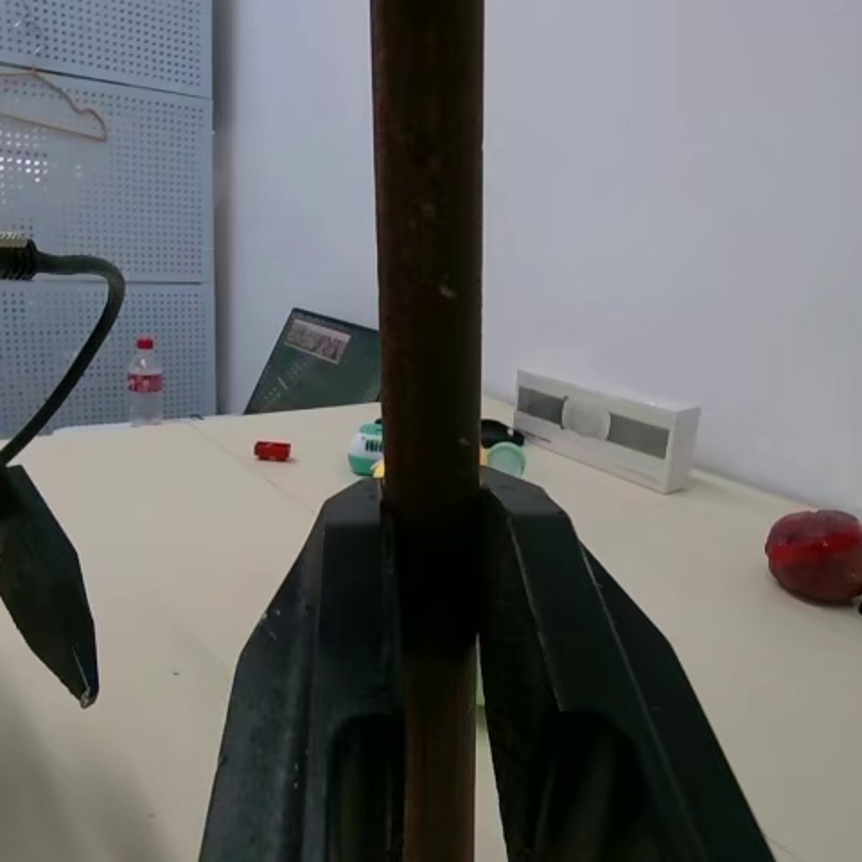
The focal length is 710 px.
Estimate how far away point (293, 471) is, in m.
0.655
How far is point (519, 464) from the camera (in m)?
0.646
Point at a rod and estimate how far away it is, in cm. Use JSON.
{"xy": [424, 40], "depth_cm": 6.9}
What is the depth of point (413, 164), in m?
0.073
